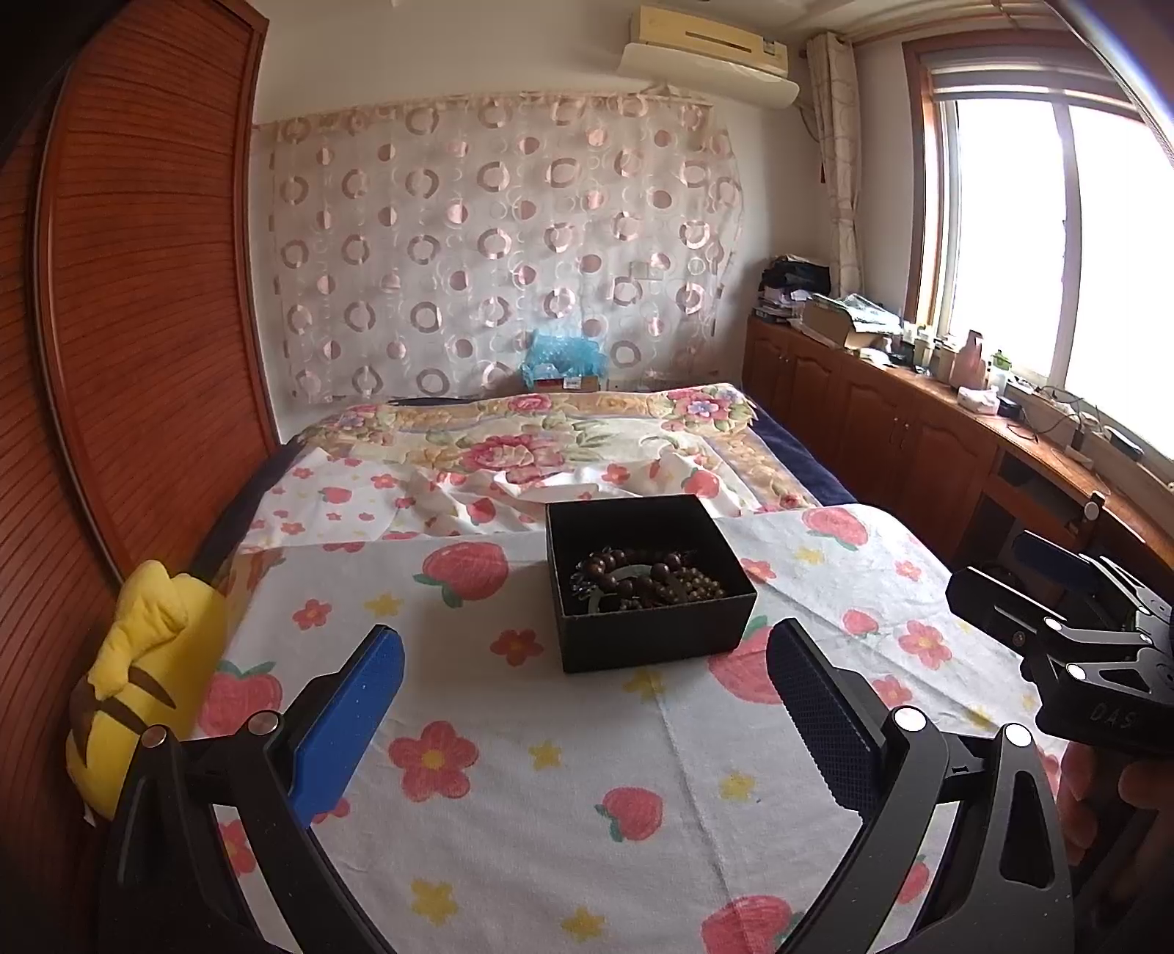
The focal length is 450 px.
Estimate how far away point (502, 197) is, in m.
1.644
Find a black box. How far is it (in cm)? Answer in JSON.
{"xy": [633, 637], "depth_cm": 27.3}
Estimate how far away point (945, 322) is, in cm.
141.8
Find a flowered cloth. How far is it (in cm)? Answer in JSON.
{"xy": [523, 806], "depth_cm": 20.3}
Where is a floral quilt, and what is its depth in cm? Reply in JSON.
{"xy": [389, 472], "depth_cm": 105.4}
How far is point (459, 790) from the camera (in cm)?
20.8
